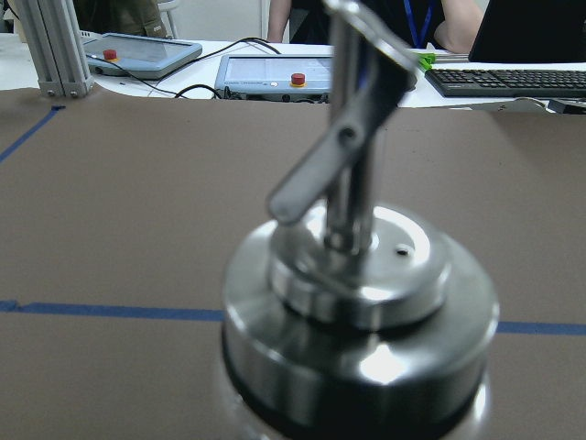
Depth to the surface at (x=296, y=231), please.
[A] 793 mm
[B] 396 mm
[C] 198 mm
C

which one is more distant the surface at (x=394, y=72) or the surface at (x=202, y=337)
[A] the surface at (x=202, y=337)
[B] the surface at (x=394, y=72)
A

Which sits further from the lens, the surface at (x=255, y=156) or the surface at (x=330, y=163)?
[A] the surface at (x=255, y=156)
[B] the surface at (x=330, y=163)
A

